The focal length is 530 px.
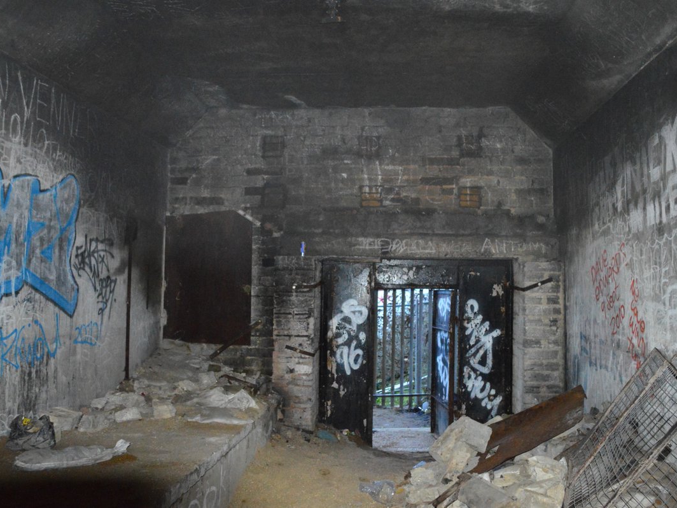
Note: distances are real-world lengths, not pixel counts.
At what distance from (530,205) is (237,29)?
3830 millimetres

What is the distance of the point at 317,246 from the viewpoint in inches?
250

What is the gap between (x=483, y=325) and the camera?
6.54 metres

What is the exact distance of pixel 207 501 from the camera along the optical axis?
12.3 ft

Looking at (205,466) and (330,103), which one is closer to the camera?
(205,466)

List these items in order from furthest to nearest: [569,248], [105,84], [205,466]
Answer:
1. [569,248]
2. [105,84]
3. [205,466]

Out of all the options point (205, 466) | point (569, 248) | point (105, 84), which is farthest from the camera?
point (569, 248)

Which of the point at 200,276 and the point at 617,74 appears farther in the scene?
the point at 200,276

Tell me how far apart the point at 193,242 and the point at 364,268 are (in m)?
2.13

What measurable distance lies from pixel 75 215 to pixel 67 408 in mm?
1629

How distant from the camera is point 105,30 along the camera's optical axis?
4.33 metres

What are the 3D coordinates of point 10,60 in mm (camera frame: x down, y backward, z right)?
(-1365, -3799, -2317)

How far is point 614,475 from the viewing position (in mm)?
3292

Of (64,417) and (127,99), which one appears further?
(127,99)

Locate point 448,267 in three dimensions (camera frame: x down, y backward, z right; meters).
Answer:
(0.16, -6.61, 1.38)

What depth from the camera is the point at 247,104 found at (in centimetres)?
638

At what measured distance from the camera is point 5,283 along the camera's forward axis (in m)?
3.78

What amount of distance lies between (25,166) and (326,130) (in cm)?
343

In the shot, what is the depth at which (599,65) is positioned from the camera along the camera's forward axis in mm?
4330

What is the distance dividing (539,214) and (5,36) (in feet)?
17.8

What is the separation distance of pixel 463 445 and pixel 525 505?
1.05 m

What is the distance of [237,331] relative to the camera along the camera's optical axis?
6.49 metres

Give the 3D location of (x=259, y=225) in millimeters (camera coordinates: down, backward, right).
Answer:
(-351, -6473, -952)
